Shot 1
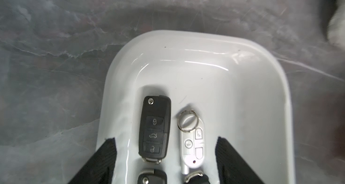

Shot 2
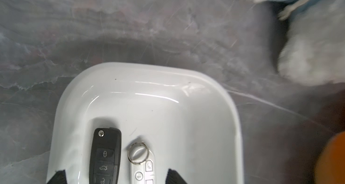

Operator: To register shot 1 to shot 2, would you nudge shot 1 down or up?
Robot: Down
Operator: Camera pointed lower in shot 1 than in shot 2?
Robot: Yes
